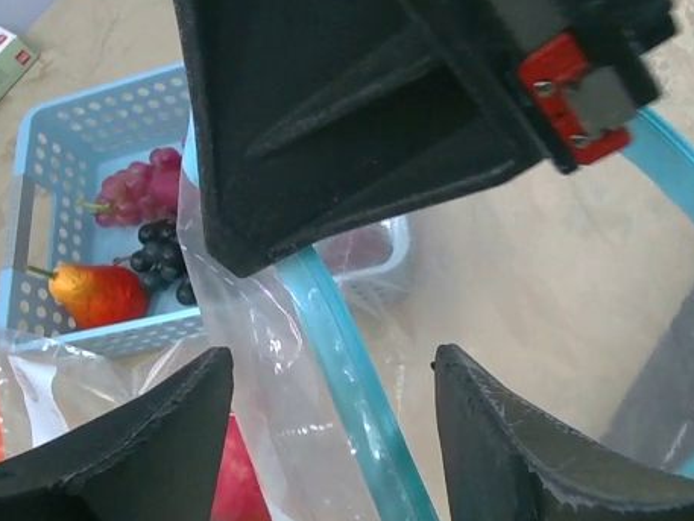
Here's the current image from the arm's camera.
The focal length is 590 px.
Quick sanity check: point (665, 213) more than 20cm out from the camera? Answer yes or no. yes
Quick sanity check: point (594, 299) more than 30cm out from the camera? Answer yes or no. yes
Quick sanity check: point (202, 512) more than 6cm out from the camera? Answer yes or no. yes
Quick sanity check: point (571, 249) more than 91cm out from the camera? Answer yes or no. no
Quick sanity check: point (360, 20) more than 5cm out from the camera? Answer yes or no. yes
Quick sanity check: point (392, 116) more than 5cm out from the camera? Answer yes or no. yes
